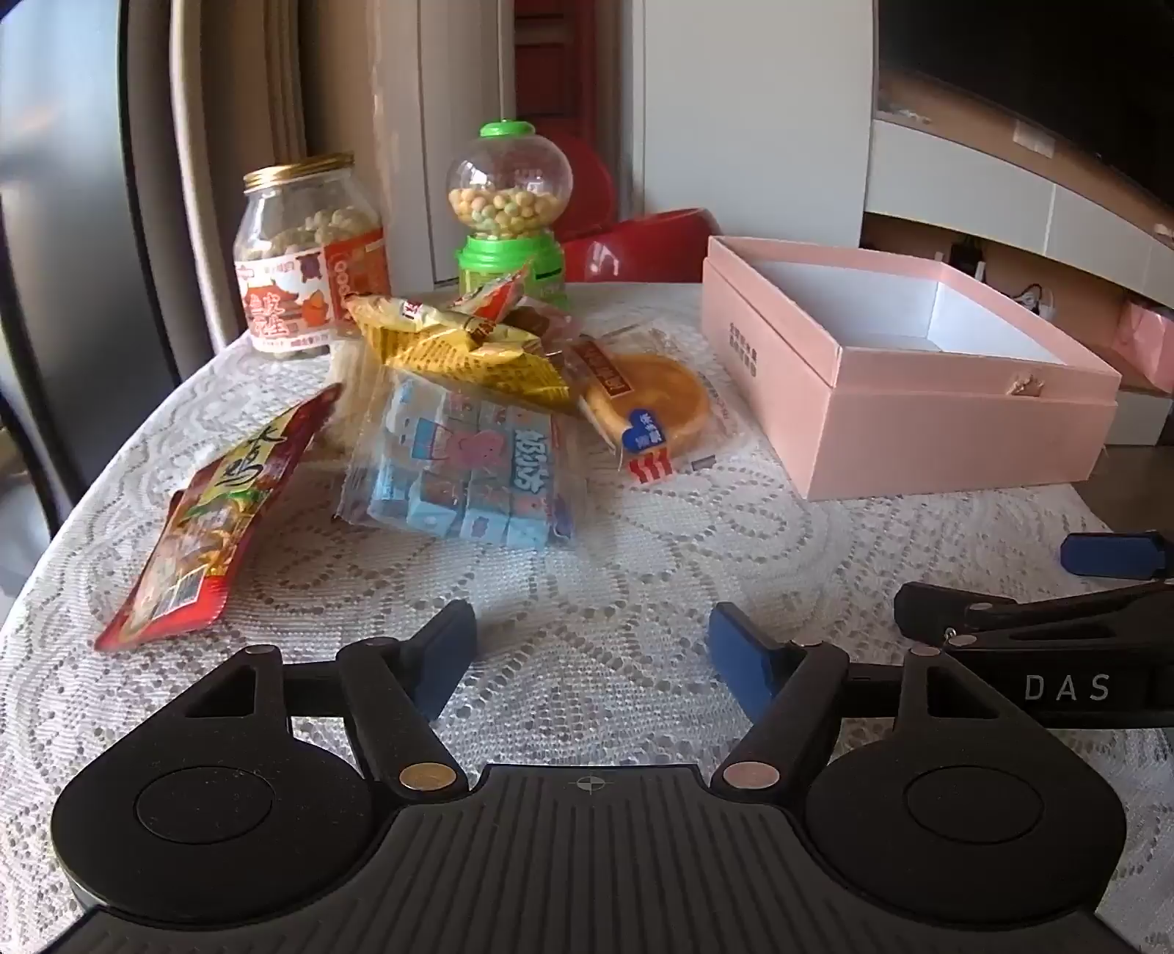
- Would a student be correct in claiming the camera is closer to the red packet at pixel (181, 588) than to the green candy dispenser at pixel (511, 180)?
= yes
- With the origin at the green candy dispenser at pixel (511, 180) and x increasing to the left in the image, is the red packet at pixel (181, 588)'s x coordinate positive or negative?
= positive
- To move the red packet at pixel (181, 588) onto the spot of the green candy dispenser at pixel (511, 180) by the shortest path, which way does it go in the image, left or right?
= right
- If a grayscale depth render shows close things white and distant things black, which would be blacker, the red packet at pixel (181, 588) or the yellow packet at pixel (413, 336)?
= the yellow packet
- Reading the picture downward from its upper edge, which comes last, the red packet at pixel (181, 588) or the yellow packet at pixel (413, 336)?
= the red packet
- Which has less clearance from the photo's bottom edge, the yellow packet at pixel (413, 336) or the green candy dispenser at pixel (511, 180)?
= the yellow packet
